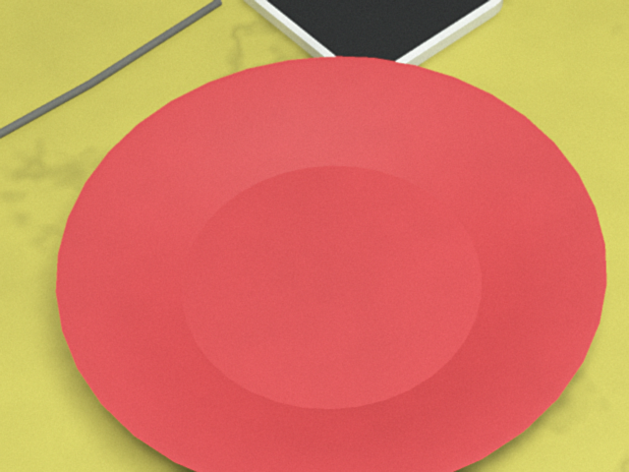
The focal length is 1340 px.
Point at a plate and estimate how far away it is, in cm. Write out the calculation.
Position in the image: (331, 271)
Endpoints: (57, 264), (605, 264)
Size in pixels = 605 - 57 = 548 px
True size ≈ 16.6 cm
Depth = focal length · true size / size in pixels = 1340 · 16.6 / 548 = 40.6 cm
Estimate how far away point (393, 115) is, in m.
0.451
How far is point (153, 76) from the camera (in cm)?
48.6
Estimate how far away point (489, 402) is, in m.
0.379
